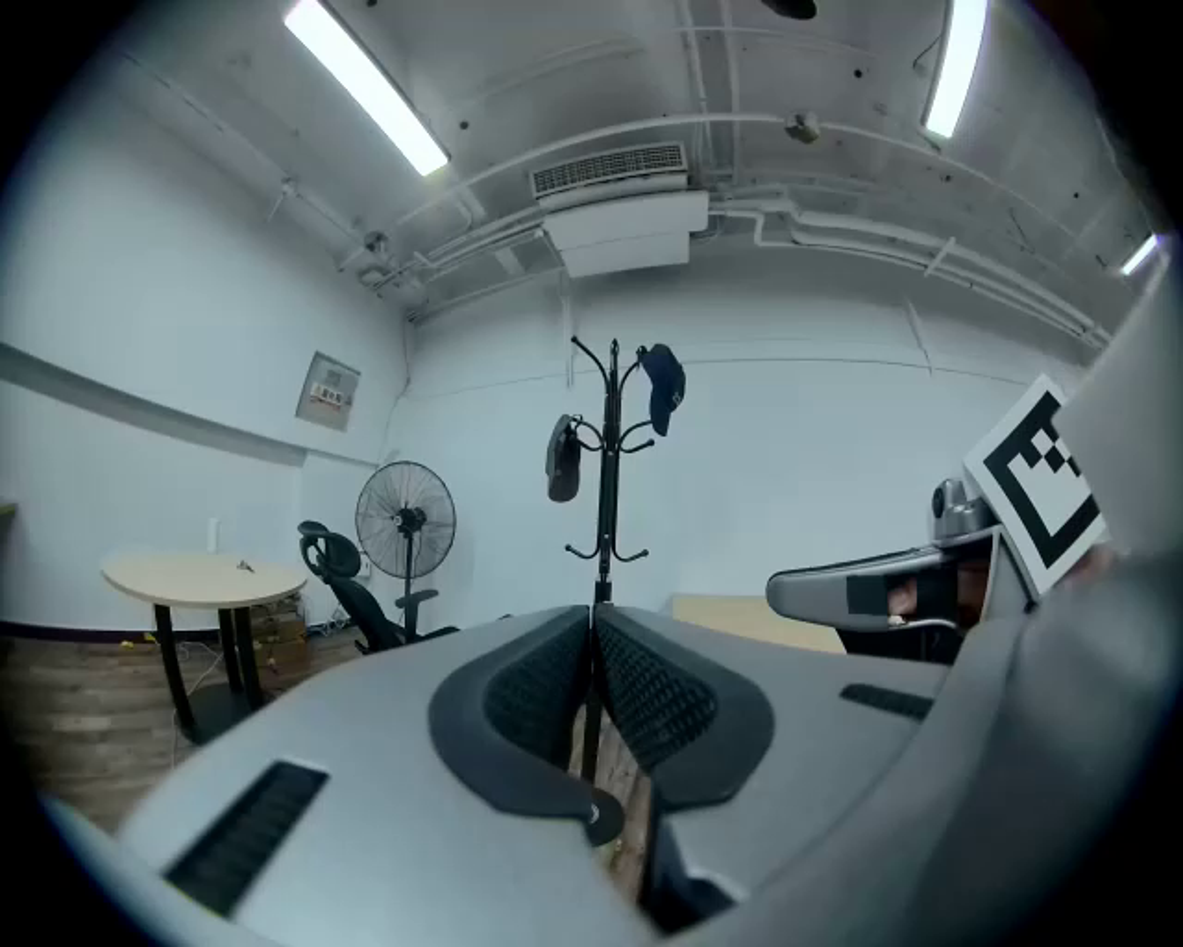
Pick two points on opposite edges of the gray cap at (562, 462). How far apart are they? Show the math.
Physical span ≈ 30.6 cm
Opposite edges: (560, 502), (565, 415)
Span in pixels = √((565 − 560)² + (502 − 415)²) = 87 px
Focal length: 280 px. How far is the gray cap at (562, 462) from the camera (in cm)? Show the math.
Depth = focal length × physical span ÷ span in pixels = 280 × 30.6 ÷ 87 = 98.5 cm
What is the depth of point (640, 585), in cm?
158.0
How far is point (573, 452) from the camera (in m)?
1.018
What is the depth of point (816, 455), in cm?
144.9
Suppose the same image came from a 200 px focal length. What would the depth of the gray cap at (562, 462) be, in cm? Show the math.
Depth = focal length × physical span ÷ span in pixels = 200 × 30.6 ÷ 87 = 70.3 cm
